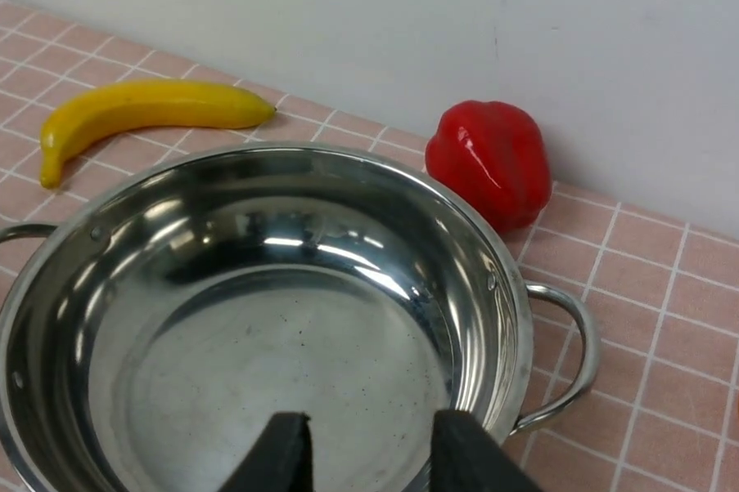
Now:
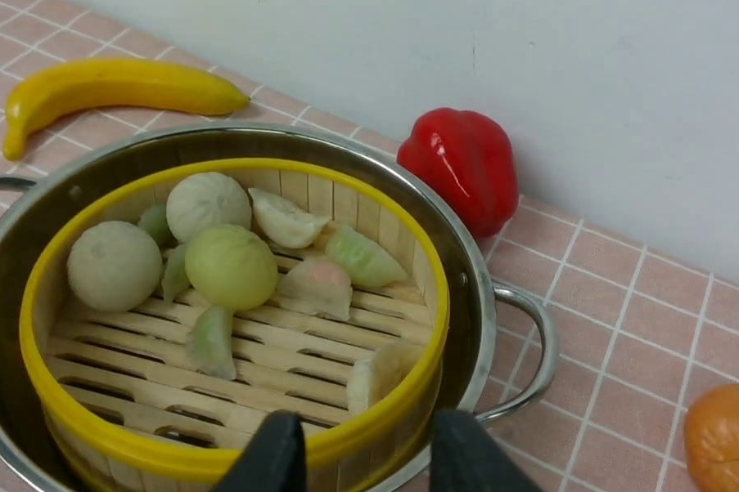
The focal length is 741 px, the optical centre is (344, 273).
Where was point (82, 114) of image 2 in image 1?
[114, 137]
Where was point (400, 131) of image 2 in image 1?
[427, 128]
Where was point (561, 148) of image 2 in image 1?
[591, 131]
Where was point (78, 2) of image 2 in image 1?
[103, 29]
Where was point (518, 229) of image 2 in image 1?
[554, 216]
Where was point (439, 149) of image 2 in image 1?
[466, 142]
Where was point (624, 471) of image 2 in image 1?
[679, 456]
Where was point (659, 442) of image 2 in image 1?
[714, 423]
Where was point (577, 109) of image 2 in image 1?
[605, 90]
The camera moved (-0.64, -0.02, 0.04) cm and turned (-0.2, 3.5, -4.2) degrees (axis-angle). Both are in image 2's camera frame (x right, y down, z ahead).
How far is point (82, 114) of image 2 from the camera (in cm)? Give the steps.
Match in image 1: (114, 137)
Lens distortion: small
Corrected for the turn = (114, 137) rotated by (0.2, -3.5, 4.2) degrees = (74, 113)
Parallax in x = 74 - 82 = -8 px, too small to triangulate
Depth ≈ 58.4 cm
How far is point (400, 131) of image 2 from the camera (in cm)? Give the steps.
Match in image 1: (427, 128)
Lens distortion: small
Corrected for the turn = (427, 128) rotated by (0.2, -3.5, 4.2) degrees = (392, 131)
Parallax in x = 392 - 400 = -8 px, too small to triangulate
Depth ≈ 61.5 cm
